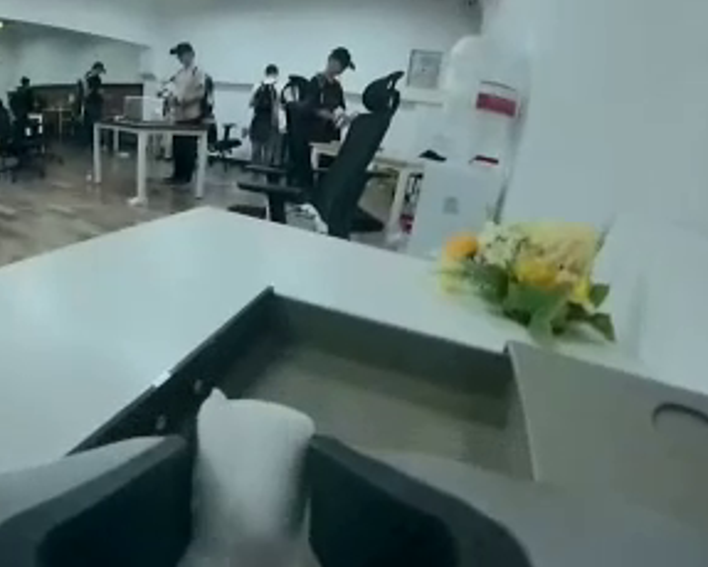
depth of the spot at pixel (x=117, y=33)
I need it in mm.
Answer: It's 3973 mm away.
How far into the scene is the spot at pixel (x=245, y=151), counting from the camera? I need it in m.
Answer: 5.265 m or so.
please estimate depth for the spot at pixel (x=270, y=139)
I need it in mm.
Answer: Around 4479 mm.
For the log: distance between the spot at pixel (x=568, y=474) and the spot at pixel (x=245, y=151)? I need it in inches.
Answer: Straight line: 228.0 in.
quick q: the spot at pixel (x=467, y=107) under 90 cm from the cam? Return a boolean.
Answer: false
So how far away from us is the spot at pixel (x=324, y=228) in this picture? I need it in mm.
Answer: Roughly 1489 mm.
